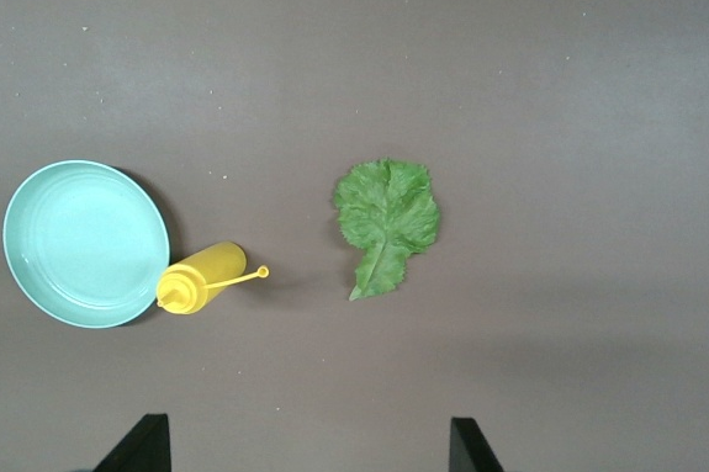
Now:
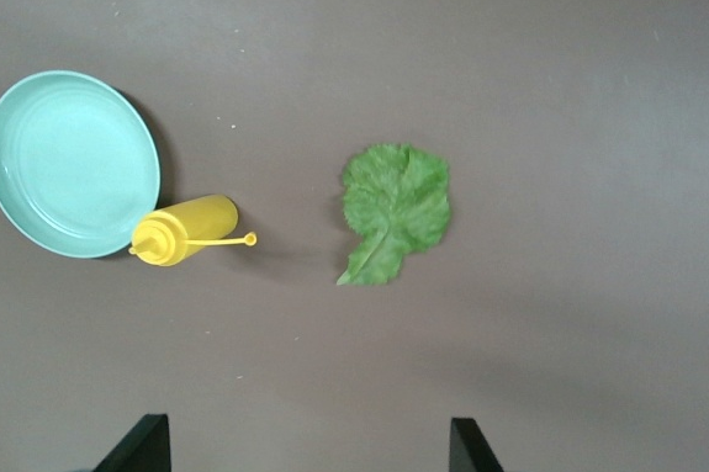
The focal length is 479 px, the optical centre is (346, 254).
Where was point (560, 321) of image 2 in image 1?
[564, 288]
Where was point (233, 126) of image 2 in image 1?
[225, 176]
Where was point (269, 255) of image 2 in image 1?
[281, 287]
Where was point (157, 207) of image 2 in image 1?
[171, 263]
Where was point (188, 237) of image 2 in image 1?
[206, 282]
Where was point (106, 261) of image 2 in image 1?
[132, 326]
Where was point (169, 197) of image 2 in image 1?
[180, 253]
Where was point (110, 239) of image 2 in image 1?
[132, 304]
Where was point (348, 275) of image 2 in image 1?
[358, 289]
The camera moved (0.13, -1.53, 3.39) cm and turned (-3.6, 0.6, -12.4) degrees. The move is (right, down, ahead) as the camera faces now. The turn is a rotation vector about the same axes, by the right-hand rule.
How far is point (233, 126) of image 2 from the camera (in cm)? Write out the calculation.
Match in image 1: (225, 176)
Lens distortion: small
Without the rotation = (225, 176) rotated by (3.6, -0.6, 12.4) degrees = (241, 119)
Parallax in x = 241 - 233 = 8 px, too small to triangulate
Estimated depth ≈ 51.0 cm
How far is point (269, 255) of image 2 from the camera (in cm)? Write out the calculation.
Match in image 1: (281, 287)
Lens distortion: small
Without the rotation = (281, 287) rotated by (3.6, -0.6, 12.4) degrees = (274, 242)
Parallax in y = 242 - 255 = -13 px
Pixels from centre = 242 - 254 = -12 px
Depth = (focal length * move down - pixels from centre * move ahead) / parallax = (479 * (-1.53) - (-12) * 3.39) / (-13) = (-732.87 - (-40.68)) / (-13) = -692.19 / (-13) = 53.2 cm
